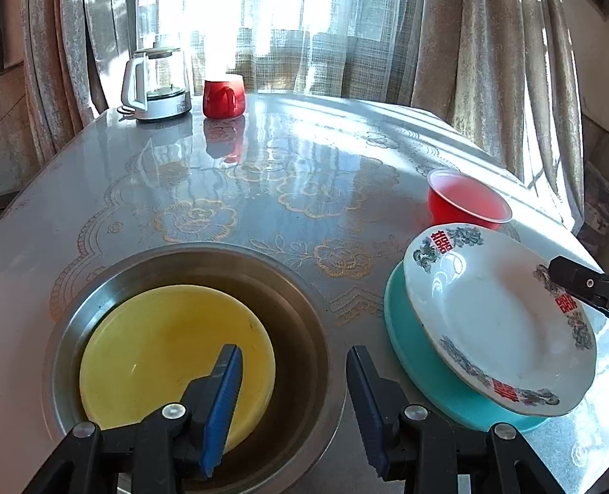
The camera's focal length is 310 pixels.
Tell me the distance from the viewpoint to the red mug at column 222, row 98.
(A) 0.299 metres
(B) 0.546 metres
(B)

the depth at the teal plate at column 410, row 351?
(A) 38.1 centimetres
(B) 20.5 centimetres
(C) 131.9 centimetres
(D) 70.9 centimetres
(B)

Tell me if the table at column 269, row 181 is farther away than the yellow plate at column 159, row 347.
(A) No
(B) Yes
(B)

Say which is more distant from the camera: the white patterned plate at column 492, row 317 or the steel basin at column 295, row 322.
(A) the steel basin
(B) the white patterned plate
(B)

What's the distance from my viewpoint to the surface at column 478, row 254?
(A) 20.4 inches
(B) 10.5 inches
(B)

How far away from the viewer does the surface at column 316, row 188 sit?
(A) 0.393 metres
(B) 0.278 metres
(A)

